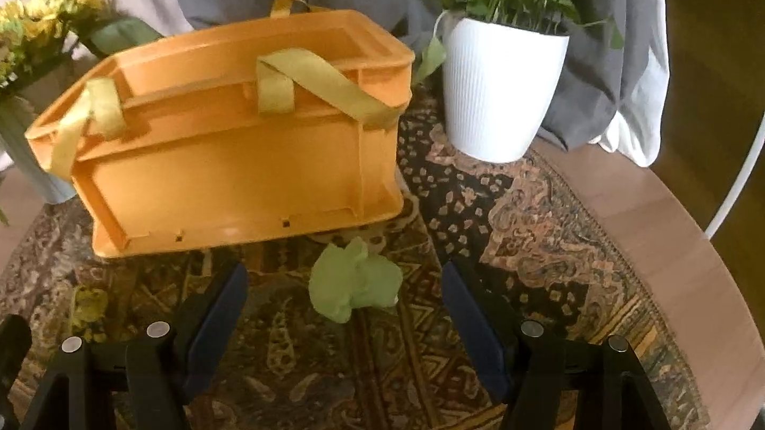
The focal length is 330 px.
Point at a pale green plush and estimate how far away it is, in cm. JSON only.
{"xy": [355, 278], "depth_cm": 19.6}
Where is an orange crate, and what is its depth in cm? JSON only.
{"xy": [243, 149], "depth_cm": 21.5}
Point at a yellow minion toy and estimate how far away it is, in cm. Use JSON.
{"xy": [89, 305], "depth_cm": 17.6}
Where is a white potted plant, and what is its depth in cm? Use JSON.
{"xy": [499, 91], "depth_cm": 28.2}
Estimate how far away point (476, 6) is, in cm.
25.3
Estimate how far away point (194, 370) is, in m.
0.064
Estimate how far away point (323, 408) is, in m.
0.159
